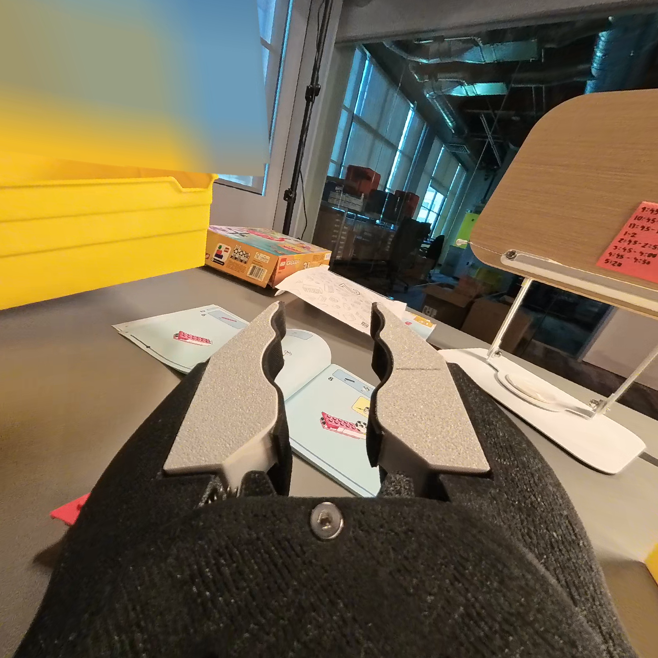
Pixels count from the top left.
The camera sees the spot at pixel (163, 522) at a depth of 2.1 in.
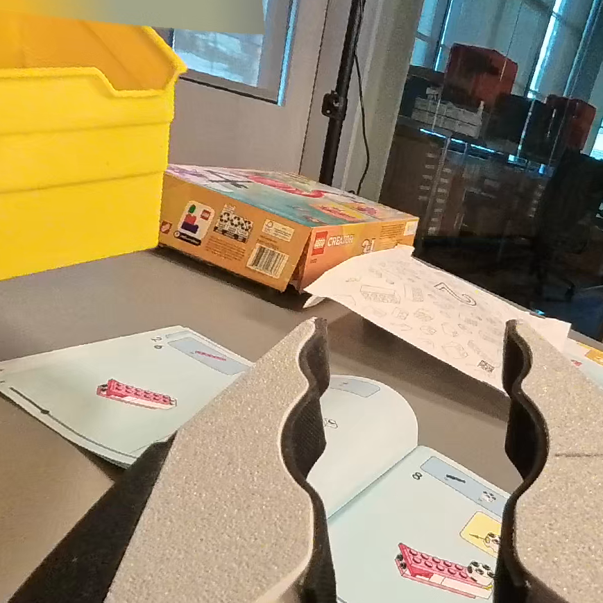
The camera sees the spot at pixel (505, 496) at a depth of 10.5 in.
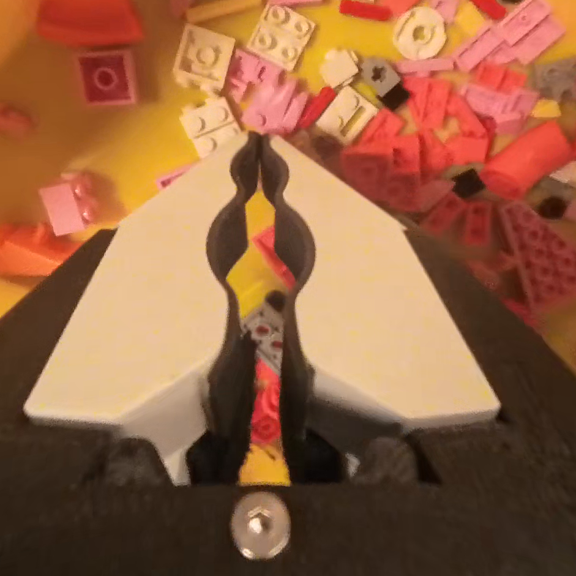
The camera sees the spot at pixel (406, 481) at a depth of 2.5 in.
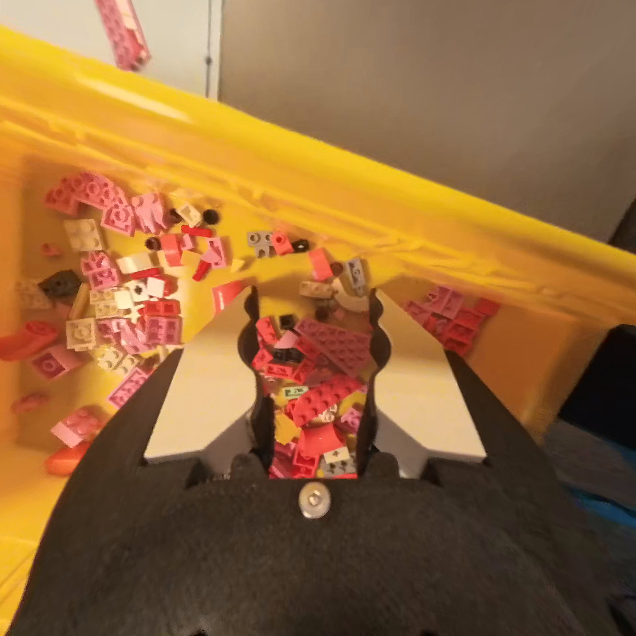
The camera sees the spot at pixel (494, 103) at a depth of 5.2 in.
